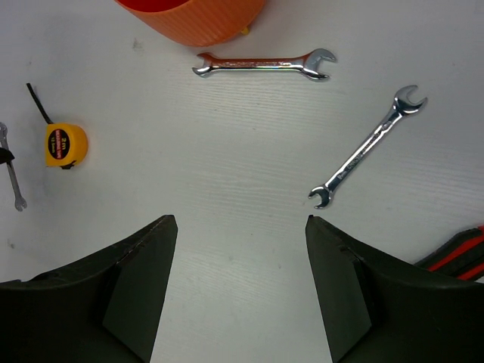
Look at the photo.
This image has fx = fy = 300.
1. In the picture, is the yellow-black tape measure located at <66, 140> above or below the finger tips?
above
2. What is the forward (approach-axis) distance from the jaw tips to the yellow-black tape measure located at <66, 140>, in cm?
20.2
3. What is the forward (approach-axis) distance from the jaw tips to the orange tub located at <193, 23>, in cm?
18.1
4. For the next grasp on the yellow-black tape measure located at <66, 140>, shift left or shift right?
left
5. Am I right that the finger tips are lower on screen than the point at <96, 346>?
no
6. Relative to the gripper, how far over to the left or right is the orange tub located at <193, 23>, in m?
left by 0.040
